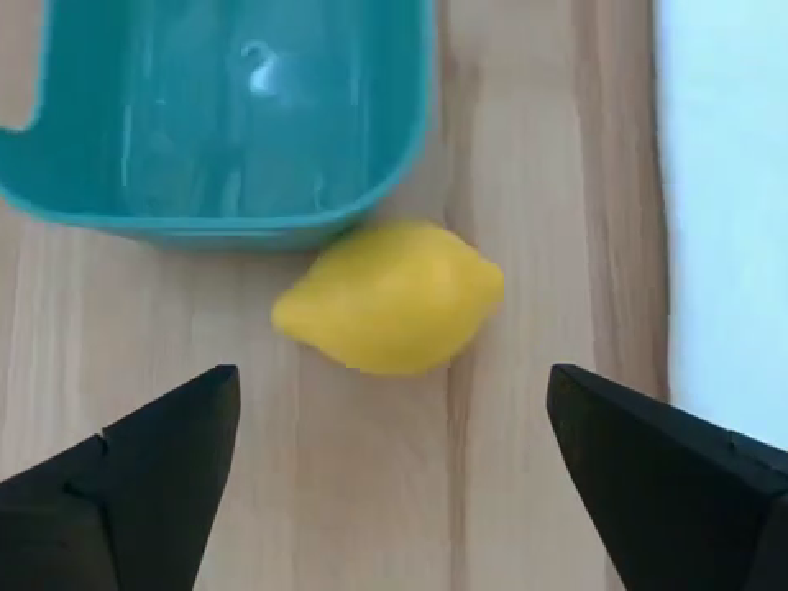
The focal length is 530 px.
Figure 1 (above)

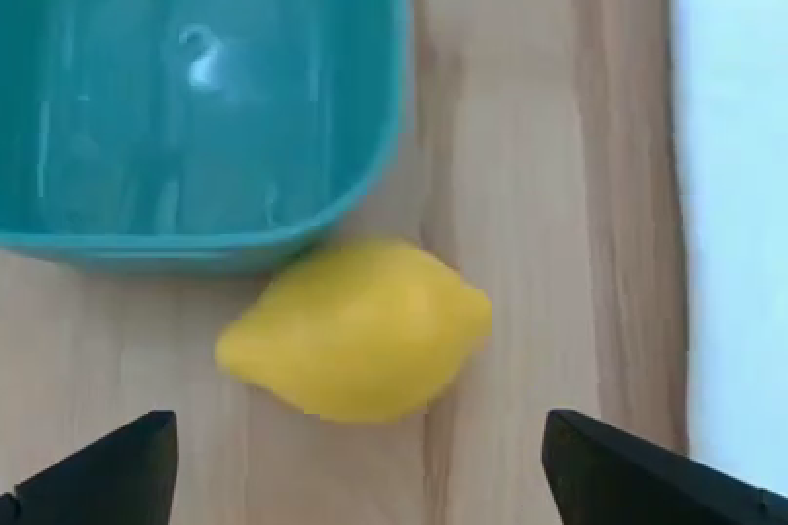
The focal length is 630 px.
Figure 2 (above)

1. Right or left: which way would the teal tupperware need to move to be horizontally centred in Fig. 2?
Right
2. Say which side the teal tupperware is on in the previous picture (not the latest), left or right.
Left
